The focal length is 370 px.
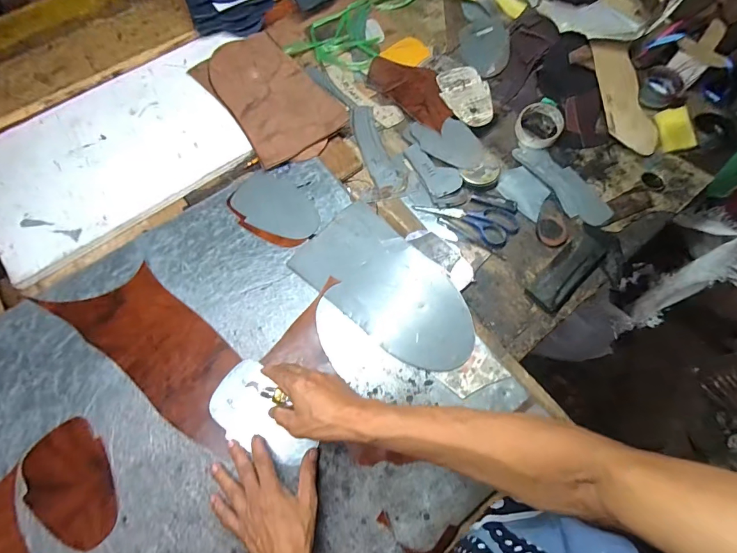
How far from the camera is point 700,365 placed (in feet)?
4.59

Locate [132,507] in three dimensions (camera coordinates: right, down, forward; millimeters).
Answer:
(-302, 296, 473)

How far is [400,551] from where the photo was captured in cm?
43.5

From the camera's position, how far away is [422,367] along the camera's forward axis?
0.53 m

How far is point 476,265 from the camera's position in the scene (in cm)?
61.3

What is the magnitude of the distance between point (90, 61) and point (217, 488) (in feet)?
2.71

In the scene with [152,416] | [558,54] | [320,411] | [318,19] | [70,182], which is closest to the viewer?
[320,411]

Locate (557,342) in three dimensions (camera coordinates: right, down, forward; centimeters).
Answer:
(64.6, 22.6, 126.2)

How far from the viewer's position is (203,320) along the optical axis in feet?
1.86

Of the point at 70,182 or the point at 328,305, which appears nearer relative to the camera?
the point at 328,305

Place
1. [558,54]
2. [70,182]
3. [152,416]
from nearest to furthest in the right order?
[152,416] < [70,182] < [558,54]

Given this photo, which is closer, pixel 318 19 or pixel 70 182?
pixel 70 182

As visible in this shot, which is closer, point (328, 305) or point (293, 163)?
point (328, 305)

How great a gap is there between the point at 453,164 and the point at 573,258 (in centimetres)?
26.4

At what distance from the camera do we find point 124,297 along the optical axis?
583mm

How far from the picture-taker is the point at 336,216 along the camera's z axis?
0.64 metres

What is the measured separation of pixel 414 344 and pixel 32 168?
749 millimetres

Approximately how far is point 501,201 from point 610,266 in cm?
20.6

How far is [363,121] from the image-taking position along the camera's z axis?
0.75 meters

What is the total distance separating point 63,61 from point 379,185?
677mm

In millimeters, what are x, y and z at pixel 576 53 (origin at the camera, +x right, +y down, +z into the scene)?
(413, -444, 736)

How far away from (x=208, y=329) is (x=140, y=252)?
192 mm

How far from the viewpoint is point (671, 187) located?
0.69 metres
